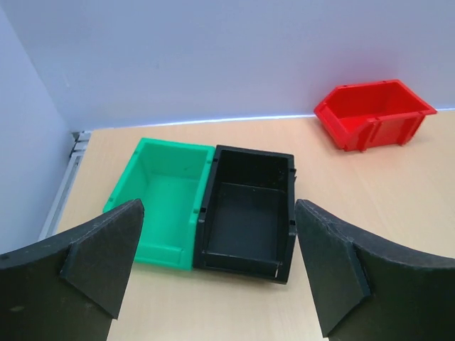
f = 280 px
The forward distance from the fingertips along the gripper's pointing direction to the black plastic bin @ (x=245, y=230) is 11.5 cm.
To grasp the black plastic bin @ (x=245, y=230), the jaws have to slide right.
